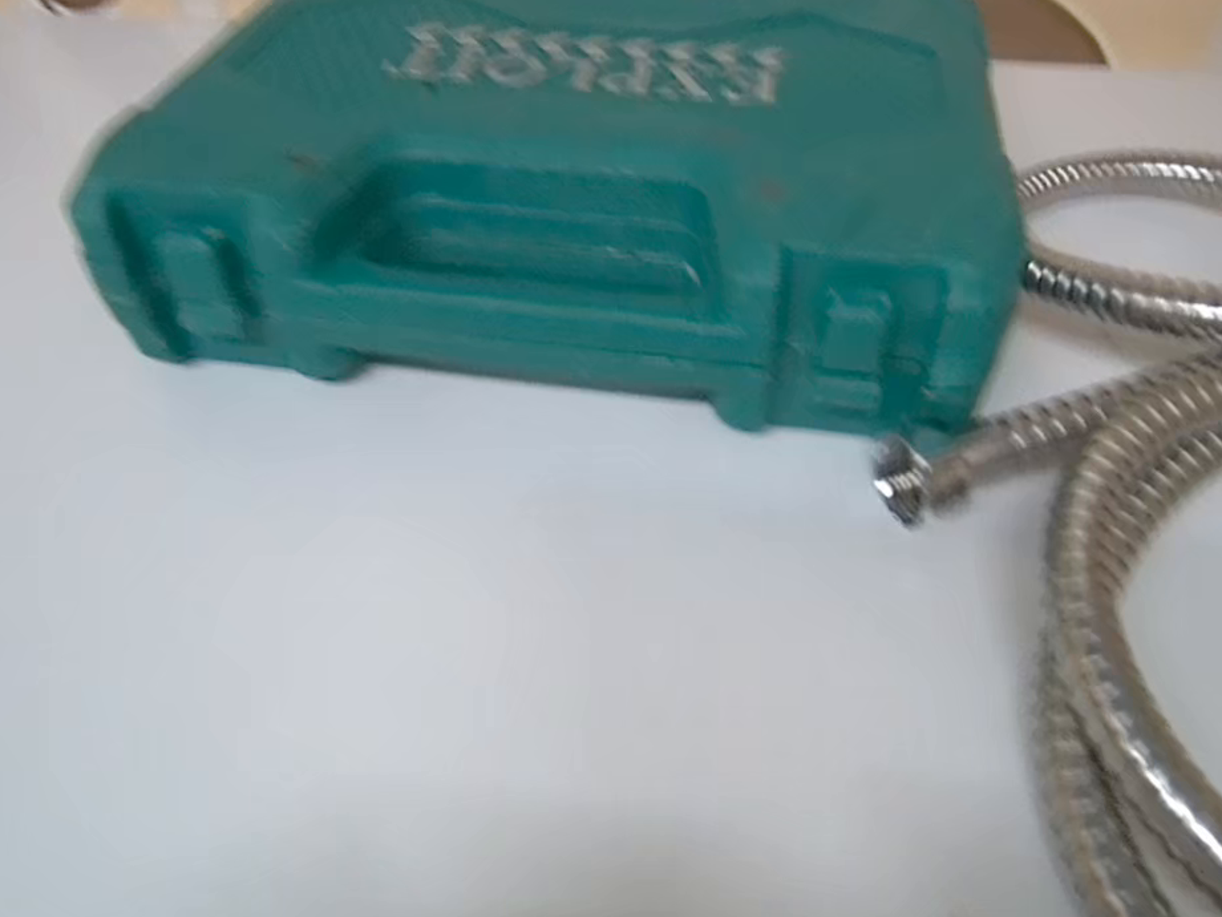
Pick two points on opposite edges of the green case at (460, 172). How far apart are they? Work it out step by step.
True span ≈ 24.8 cm
Edges: (97, 145), (1022, 214)
Span in pixels = sqrt((1022 - 97)^2 + (214 - 145)^2) = 928 px
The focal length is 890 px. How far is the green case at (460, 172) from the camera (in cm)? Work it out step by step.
Distance from the camera = focal length * true span / span in pixels = 890 * 24.8 / 928 = 23.8 cm
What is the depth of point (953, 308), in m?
0.214
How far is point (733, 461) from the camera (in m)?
0.242
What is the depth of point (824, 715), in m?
0.190
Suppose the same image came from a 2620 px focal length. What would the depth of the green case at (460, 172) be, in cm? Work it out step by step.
Distance from the camera = focal length * true span / span in pixels = 2620 * 24.8 / 928 = 70.0 cm
